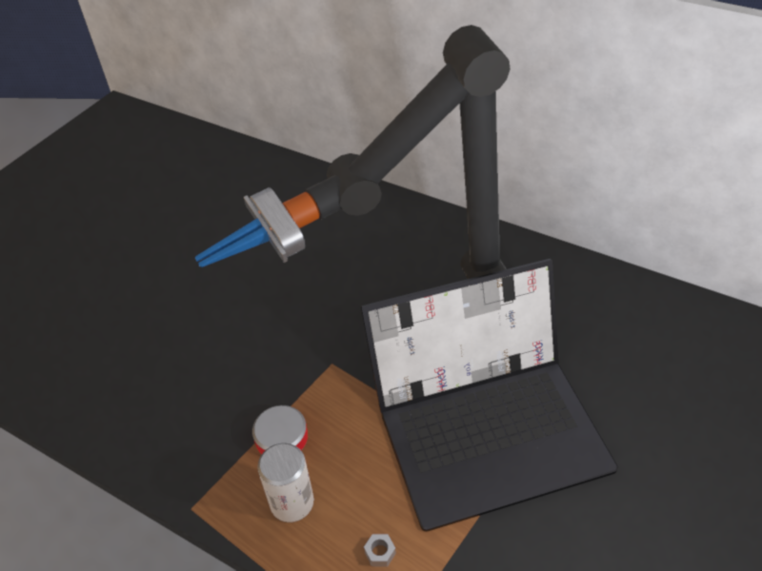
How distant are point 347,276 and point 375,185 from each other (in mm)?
384

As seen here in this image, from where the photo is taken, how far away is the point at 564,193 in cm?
138.7

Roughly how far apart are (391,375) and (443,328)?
0.112 metres

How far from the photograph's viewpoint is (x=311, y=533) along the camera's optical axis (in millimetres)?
1075

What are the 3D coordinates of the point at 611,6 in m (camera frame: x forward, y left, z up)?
(1.104, -0.348, 0.421)

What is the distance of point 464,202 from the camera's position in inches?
60.46

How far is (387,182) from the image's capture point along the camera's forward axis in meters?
1.612

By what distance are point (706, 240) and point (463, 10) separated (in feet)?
1.916

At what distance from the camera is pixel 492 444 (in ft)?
3.763

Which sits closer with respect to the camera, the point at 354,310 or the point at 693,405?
the point at 693,405

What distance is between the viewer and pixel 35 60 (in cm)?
334.5

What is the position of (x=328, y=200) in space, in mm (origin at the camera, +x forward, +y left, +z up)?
(1061, 77, 123)

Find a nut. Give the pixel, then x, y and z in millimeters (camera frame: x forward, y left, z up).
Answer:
(376, 541), at (1049, 6, -367)

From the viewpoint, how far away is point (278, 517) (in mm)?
1081

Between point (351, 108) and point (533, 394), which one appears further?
point (351, 108)

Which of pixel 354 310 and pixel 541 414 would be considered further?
pixel 354 310

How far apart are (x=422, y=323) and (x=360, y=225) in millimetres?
427

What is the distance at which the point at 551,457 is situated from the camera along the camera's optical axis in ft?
3.706
